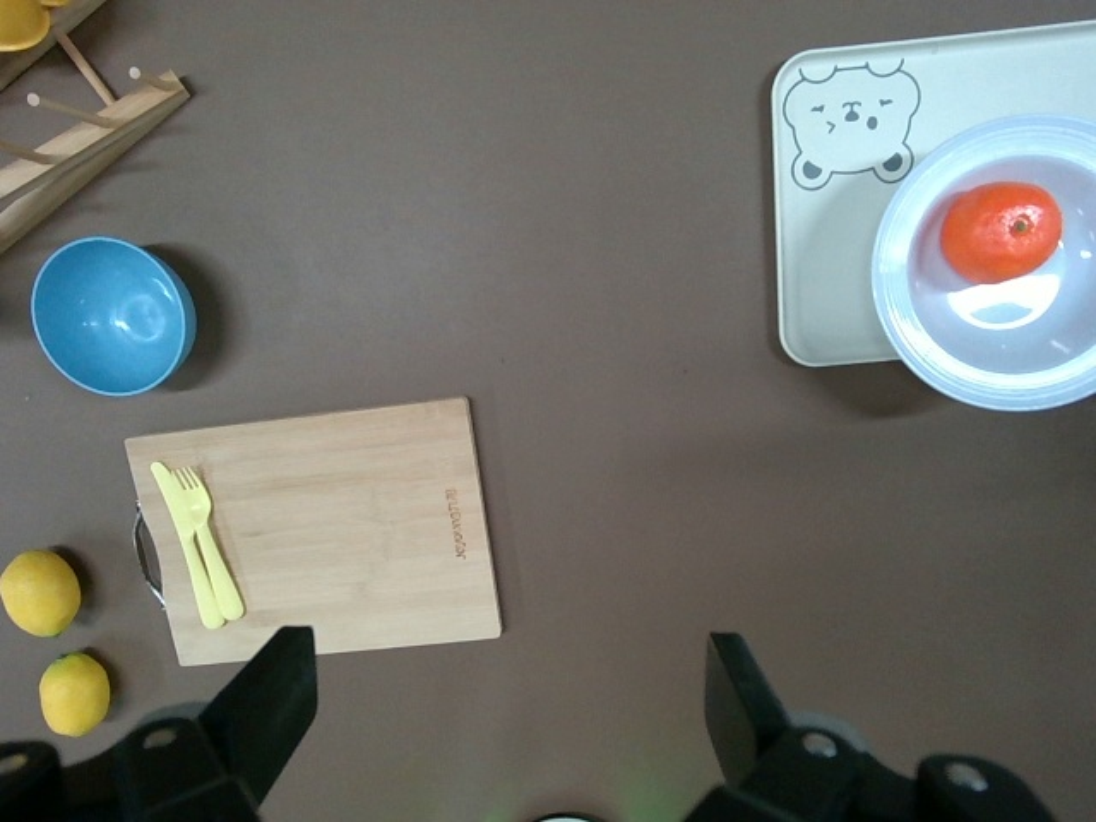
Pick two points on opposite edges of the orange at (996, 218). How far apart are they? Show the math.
Actual size ≈ 7.9 cm
Edges: (986, 186), (1016, 277)
Size in pixels = √((1016 − 986)² + (277 − 186)²) = 96 px
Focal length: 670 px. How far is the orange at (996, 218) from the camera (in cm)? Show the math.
Distance from the camera = focal length × actual size ÷ size in pixels = 670 × 7.9 ÷ 96 = 55.1 cm
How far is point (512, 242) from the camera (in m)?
0.59
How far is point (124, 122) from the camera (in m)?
0.56
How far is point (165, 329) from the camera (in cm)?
60.2
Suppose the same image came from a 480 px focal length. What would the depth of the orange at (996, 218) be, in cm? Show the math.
Distance from the camera = focal length × actual size ÷ size in pixels = 480 × 7.9 ÷ 96 = 39.5 cm
